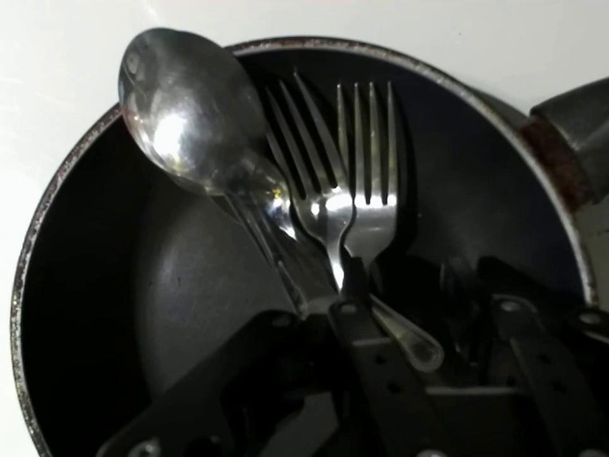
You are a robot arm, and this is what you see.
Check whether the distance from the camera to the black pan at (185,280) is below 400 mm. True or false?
true

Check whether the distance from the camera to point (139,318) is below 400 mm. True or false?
true

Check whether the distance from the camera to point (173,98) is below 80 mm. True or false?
false

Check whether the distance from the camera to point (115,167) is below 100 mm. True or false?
false

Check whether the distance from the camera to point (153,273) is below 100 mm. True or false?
false

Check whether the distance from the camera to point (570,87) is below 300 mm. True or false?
true

